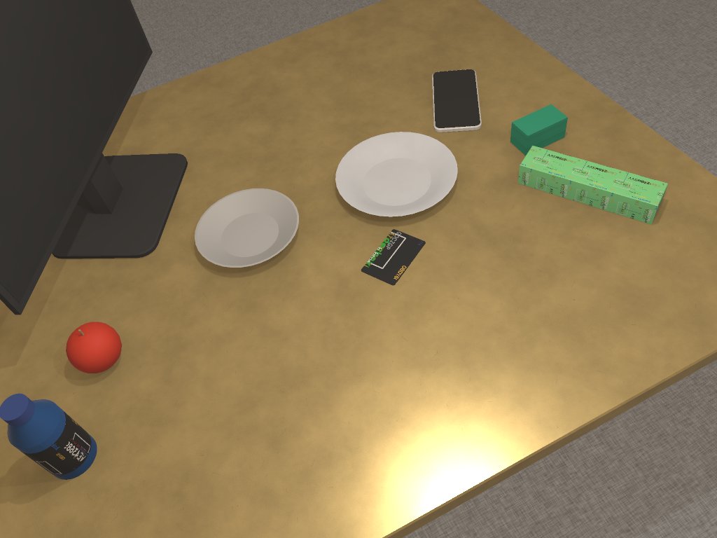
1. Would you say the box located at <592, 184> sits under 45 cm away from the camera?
No.
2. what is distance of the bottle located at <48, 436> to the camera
About 65.8 cm.
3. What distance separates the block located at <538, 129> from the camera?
About 92.9 cm.
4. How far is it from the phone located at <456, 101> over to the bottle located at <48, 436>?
About 76.7 cm.
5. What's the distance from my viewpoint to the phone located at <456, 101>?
About 104.5 cm.
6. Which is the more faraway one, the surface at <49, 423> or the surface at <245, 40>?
The surface at <245, 40>.
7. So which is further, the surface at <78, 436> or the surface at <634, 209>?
The surface at <634, 209>.
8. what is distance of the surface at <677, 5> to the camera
About 239.4 cm.
